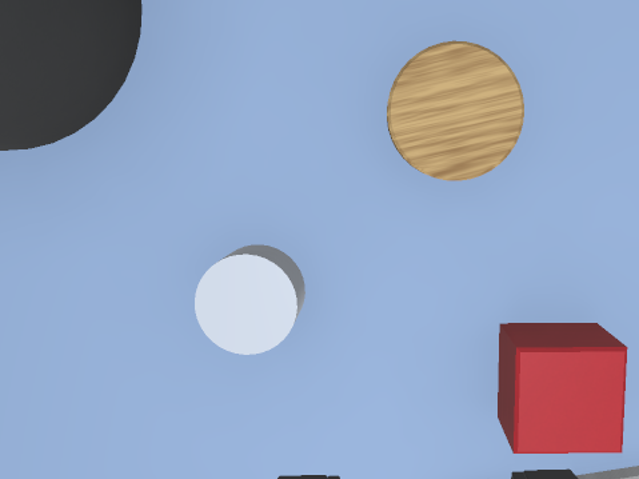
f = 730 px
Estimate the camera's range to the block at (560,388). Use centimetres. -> Roughly 19.9 cm
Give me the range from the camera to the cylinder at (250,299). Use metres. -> Roughly 0.213 m
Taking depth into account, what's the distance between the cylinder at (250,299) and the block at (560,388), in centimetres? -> Roughly 9.2 cm
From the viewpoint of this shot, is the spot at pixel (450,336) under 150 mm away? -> No
